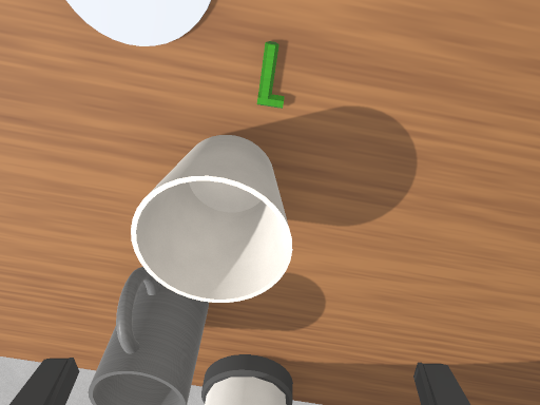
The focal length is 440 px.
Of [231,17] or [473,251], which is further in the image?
[473,251]

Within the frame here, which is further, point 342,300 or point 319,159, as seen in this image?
point 342,300

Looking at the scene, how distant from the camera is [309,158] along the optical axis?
11.92 inches

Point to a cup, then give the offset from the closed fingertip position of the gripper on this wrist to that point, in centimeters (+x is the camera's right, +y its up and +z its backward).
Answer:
(215,224), offset (-3.2, 3.1, -19.1)

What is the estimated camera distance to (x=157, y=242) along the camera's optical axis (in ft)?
0.892

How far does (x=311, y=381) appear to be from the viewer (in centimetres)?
44.1

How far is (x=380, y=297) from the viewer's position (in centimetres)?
37.2

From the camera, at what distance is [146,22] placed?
0.836ft

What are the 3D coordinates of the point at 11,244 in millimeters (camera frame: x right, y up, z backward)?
(-211, -34, -360)

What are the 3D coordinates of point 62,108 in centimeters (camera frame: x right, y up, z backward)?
(-13.7, 6.2, -29.1)

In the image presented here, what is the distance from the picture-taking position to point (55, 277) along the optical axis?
378 millimetres

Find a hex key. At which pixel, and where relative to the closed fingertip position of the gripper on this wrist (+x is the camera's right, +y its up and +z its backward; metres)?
(269, 77), offset (0.007, 0.121, -0.141)

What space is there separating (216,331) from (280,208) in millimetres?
210

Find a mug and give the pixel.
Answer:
[152,346]

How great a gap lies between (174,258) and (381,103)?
163 mm

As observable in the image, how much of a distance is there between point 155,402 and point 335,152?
0.762 ft

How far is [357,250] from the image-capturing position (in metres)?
0.345

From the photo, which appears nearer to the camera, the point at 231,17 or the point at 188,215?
the point at 231,17

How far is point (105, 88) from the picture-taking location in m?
0.282

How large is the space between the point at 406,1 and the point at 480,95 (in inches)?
2.98
